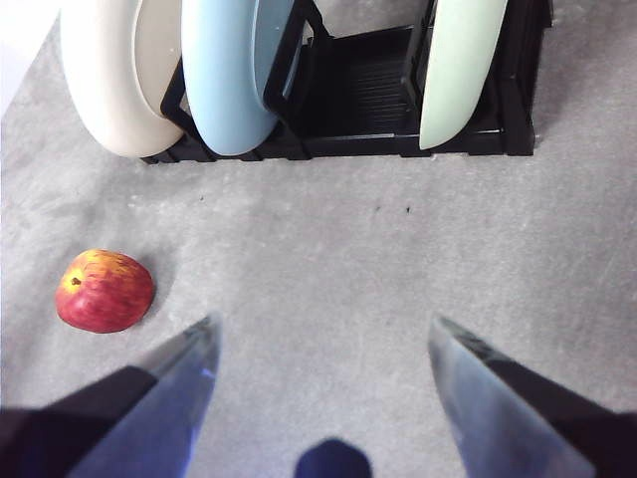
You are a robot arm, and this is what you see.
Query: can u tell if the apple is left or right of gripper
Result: Left
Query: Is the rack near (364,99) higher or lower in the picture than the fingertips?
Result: Higher
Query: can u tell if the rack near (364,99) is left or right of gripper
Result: Right
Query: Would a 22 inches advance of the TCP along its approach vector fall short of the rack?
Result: No
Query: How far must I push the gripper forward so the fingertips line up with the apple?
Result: 8.5 inches
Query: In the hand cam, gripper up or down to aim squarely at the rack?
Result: Up
